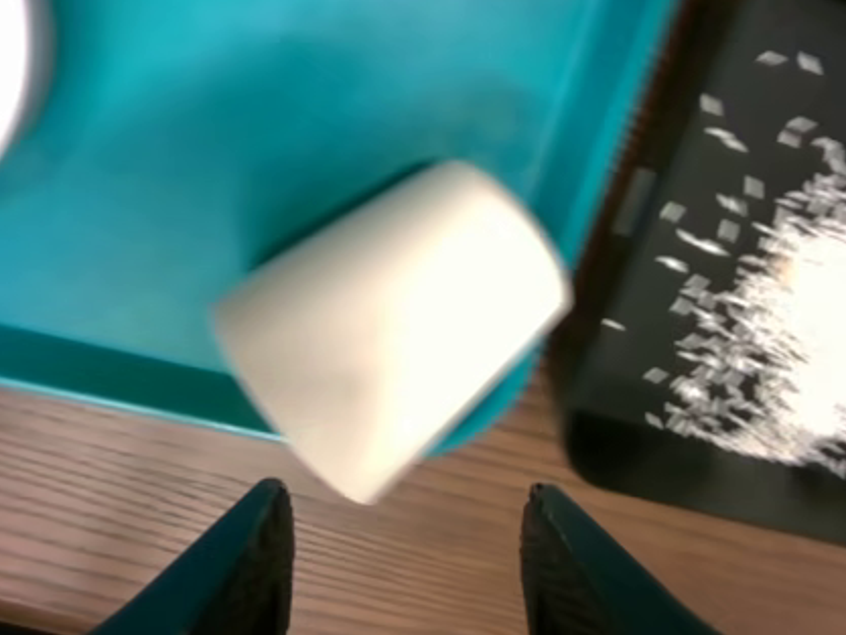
The gripper tips — how far from the small white cup at pixel (380, 325)?
=> approximately 7.7 centimeters
